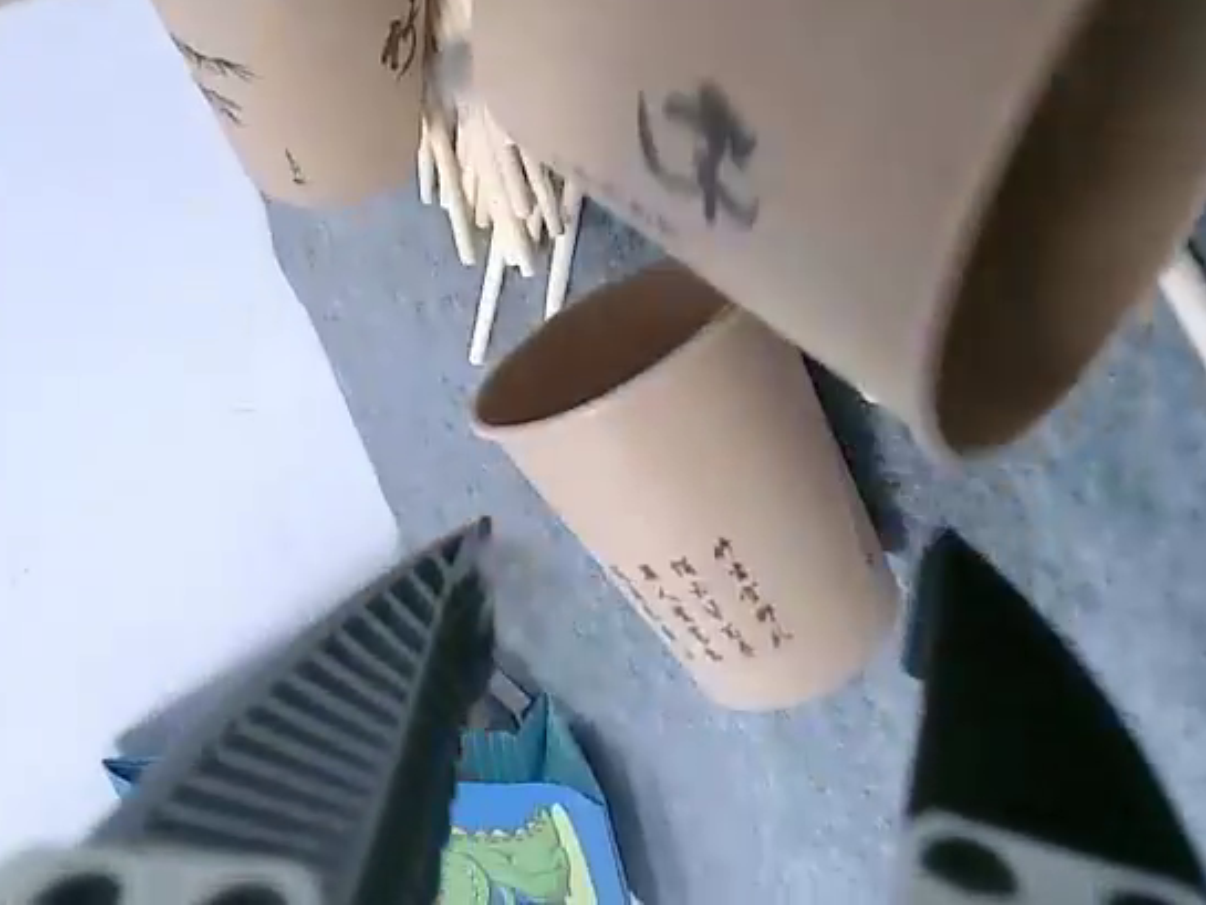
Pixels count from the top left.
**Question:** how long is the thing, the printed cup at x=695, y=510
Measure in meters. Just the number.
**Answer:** 0.106

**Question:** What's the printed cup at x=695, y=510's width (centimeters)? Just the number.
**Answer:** 6.0

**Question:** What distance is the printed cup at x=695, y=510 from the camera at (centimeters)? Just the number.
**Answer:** 19.7

